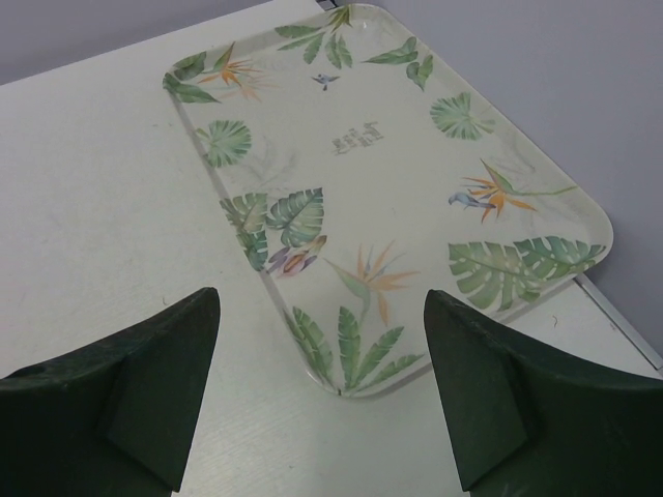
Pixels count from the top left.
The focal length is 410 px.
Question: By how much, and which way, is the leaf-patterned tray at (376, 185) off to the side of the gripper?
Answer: 4.9 centimetres right.

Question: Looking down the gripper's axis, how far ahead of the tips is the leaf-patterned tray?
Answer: 22.2 centimetres.

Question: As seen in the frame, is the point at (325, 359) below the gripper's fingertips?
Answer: Yes.

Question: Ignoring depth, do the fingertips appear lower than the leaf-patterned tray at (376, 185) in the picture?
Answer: Yes.

